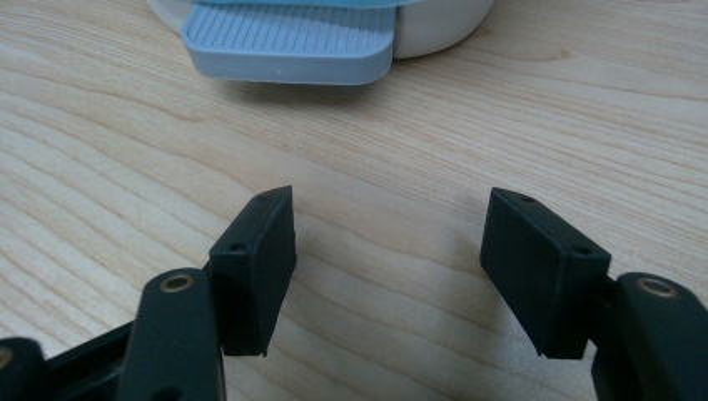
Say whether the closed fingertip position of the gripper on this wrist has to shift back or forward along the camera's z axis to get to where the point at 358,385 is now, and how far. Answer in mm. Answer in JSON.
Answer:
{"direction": "back", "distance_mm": 19}

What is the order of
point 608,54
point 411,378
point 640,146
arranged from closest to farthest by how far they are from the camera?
point 411,378 < point 640,146 < point 608,54

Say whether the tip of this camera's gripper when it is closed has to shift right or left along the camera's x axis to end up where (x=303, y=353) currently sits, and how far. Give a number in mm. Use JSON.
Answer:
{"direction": "left", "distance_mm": 22}

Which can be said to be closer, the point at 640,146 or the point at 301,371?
the point at 301,371

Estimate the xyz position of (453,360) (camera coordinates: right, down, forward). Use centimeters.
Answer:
(2.7, 4.2, 9.6)

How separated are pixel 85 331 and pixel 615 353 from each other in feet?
0.411

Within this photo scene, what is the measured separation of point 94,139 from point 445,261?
0.132 metres

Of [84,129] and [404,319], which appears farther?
[84,129]

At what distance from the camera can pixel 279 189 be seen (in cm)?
9.5

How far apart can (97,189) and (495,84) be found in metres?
0.153

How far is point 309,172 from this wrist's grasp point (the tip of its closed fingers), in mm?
33

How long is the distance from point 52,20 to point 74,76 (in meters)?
0.043

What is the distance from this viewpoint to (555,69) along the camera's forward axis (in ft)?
0.492

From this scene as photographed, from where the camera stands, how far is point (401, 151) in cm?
13.0

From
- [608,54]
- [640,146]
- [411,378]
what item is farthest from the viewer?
[608,54]

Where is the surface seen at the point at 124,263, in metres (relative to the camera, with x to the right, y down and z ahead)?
(-0.070, 0.019, 0.110)

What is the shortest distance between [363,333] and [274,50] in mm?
85

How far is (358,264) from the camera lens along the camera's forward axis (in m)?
0.110

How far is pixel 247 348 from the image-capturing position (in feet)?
0.238

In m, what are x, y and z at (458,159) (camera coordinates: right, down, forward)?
(0.037, -0.015, 0.128)

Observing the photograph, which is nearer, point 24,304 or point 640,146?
point 24,304

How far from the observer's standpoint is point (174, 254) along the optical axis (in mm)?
111

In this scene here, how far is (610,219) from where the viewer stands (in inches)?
4.58

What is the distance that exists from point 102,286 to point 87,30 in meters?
0.127

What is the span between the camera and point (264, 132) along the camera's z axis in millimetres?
134

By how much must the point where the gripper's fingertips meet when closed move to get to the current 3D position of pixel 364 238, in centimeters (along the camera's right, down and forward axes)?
(-0.5, 0.3, 0.1)

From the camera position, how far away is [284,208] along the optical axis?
0.287 feet
